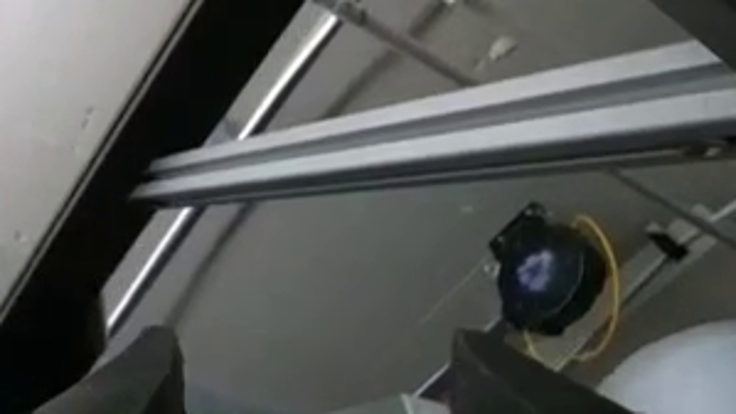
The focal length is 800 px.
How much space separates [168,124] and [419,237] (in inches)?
74.41

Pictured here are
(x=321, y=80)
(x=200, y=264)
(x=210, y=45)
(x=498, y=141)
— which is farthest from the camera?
(x=200, y=264)

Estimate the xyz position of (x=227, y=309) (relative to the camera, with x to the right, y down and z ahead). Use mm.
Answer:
(-397, 288, 2206)

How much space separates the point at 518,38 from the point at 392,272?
738 millimetres

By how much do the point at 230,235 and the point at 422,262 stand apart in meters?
0.555

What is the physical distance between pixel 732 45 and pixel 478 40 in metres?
1.769

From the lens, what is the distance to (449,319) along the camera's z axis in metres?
2.425

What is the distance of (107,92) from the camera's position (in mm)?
1754

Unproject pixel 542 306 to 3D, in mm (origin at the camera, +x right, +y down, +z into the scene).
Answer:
(460, 272, 2252)

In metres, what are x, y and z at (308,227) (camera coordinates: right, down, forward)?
(-0.164, 0.057, 2.132)

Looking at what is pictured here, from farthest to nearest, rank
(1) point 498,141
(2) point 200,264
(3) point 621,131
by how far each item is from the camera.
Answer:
1. (2) point 200,264
2. (1) point 498,141
3. (3) point 621,131

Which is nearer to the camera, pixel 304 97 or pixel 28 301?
pixel 28 301

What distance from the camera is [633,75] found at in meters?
0.161

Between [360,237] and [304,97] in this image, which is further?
[360,237]

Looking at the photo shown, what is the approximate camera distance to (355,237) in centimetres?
218.8

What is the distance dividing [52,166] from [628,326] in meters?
1.662

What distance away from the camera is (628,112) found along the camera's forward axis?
0.160 meters

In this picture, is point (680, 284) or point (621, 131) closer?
point (621, 131)

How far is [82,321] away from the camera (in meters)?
0.420

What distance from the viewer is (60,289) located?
16.03 inches

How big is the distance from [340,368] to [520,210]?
2.295 feet

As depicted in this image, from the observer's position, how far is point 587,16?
74.94 inches

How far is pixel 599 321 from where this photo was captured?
7.772 ft
